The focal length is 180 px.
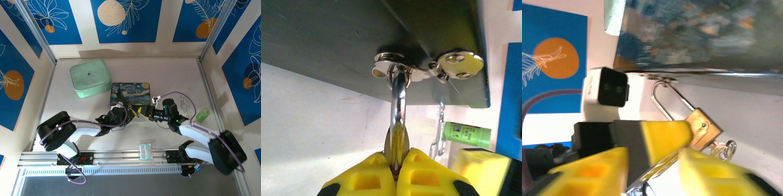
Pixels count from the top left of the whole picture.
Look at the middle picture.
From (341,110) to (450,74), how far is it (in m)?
0.104

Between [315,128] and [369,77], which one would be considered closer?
[369,77]

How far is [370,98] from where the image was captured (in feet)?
0.597

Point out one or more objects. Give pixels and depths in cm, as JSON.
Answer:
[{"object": "clasp", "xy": [405, 66], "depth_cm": 6.6}]

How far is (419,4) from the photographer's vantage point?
4.0 centimetres

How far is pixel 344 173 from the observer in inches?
2.78

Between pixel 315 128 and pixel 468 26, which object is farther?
pixel 315 128

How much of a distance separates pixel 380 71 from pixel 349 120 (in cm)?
9.5

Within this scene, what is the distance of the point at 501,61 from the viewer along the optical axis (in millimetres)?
588

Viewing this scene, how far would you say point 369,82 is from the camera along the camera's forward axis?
109 millimetres

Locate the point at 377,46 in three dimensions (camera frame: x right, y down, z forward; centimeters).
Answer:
(-0.5, -1.8, 6.1)

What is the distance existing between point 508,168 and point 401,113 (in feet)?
0.454

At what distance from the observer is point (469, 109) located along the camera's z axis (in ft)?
2.026

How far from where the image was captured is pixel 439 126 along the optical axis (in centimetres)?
41.4

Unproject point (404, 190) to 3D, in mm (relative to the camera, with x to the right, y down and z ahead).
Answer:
(4, 30, 58)

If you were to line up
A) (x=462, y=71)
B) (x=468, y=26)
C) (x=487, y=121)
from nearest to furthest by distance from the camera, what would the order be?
(x=468, y=26) < (x=462, y=71) < (x=487, y=121)

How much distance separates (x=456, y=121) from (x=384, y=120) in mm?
463

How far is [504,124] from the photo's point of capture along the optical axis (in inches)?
22.18
